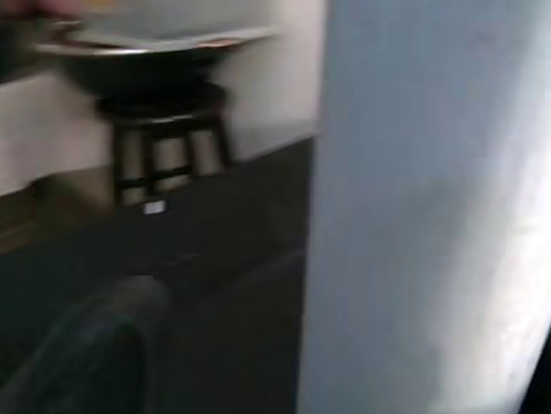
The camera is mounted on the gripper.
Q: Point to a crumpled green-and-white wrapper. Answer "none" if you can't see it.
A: none
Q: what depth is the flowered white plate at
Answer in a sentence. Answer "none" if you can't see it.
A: none
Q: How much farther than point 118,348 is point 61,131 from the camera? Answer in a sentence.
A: Point 61,131 is 745 mm farther back.
